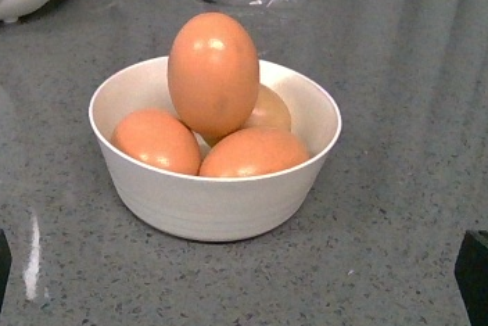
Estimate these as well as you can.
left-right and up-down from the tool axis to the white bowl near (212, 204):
1 centimeter right / 7 centimeters down
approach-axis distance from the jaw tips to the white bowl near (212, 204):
10 centimeters
